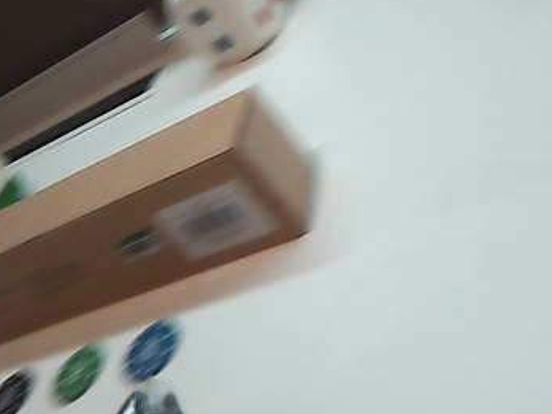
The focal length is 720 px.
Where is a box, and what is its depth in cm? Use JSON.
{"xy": [205, 194], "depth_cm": 38.9}
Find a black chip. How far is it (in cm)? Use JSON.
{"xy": [11, 394], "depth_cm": 45.3}
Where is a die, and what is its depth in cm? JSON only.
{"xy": [227, 5], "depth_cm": 61.7}
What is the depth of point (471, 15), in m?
0.464
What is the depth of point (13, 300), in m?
0.487
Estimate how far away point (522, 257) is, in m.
0.290
